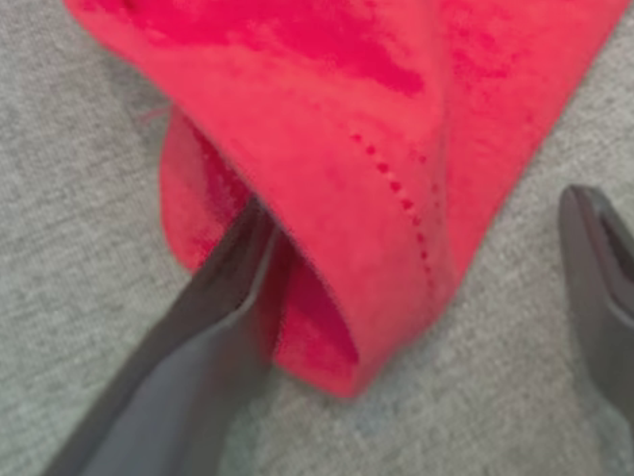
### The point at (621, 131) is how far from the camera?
103 millimetres

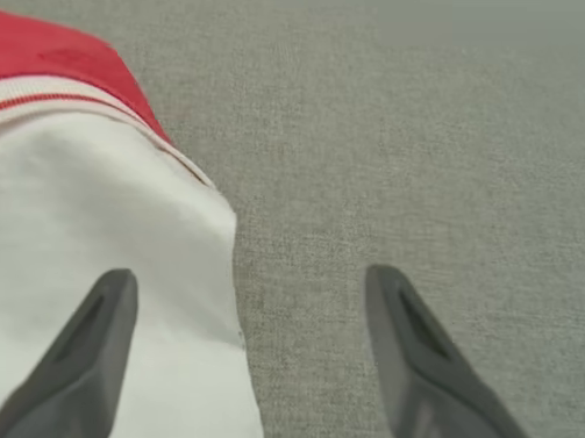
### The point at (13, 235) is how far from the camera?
141 millimetres

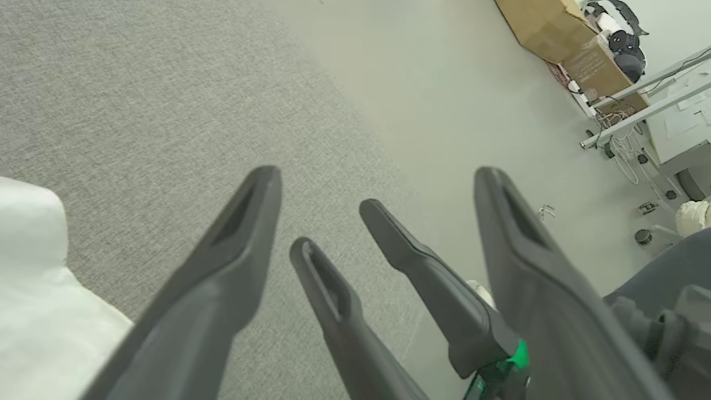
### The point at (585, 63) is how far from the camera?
2929 millimetres

